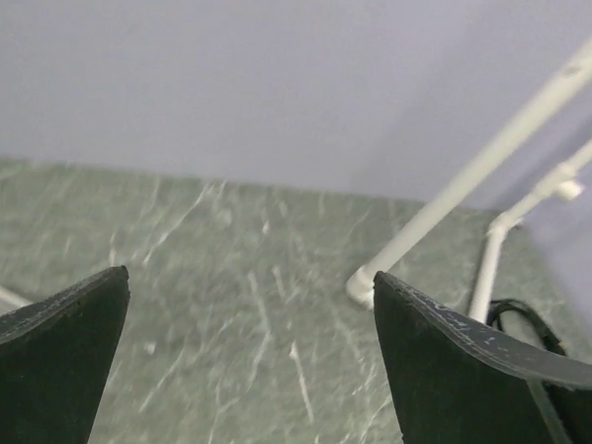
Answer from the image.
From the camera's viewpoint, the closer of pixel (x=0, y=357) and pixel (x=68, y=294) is pixel (x=0, y=357).
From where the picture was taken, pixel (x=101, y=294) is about twelve centimetres away.
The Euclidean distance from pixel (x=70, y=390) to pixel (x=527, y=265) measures ninety-three centimetres.
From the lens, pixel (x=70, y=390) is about ten centimetres away.
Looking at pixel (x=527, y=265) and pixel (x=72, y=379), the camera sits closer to pixel (x=72, y=379).
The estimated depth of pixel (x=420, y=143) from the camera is seventy-two centimetres.
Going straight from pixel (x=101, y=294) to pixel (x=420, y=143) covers sixty-seven centimetres.
